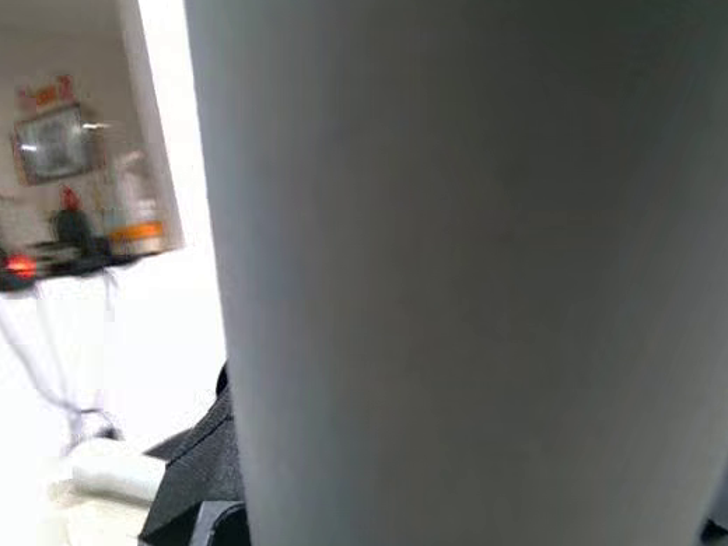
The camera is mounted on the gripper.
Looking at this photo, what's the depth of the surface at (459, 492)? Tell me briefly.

Approximately 2.0 in.

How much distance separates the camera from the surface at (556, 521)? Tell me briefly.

Estimated at 2.0 in.

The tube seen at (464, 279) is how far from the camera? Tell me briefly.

It's 1.7 in away.

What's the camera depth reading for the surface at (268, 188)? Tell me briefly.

Somewhere near 1.8 in.

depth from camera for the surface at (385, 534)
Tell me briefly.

Somewhere near 2.1 in.

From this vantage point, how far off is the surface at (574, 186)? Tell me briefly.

Close to 1.5 in.

